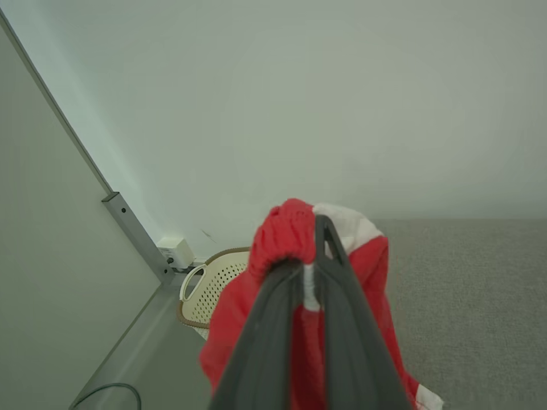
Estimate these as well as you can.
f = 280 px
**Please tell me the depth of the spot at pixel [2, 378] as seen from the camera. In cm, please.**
Approx. 51.5 cm

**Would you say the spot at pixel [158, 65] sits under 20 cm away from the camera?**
Nope

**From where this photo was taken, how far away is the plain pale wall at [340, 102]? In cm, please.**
Approx. 40.9 cm

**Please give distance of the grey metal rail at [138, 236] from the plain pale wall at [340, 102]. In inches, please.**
Approx. 23.4 in

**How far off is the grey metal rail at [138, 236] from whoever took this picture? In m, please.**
Approx. 0.734 m

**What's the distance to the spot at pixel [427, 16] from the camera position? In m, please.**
Approx. 0.313 m

